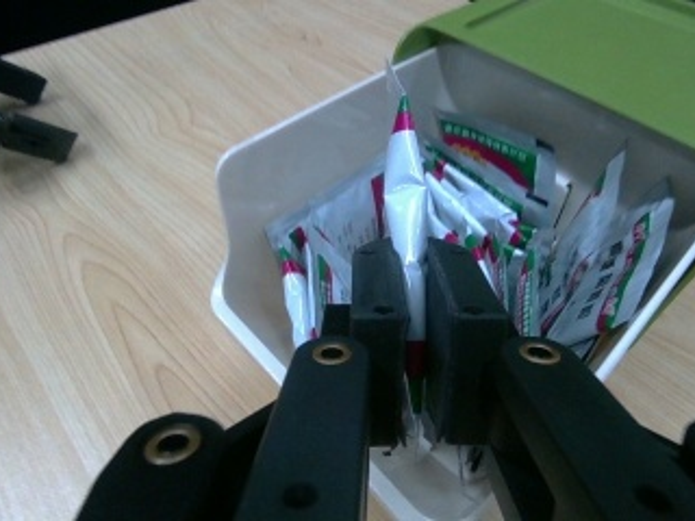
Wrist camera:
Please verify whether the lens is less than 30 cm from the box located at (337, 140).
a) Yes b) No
a
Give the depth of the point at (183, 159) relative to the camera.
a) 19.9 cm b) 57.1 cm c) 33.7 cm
c
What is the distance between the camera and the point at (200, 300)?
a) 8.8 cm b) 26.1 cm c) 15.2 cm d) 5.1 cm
b
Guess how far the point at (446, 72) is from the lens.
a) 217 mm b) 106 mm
a
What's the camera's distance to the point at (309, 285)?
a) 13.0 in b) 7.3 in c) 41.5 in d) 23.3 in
b
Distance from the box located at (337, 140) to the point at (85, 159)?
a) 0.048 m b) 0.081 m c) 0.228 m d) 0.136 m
c
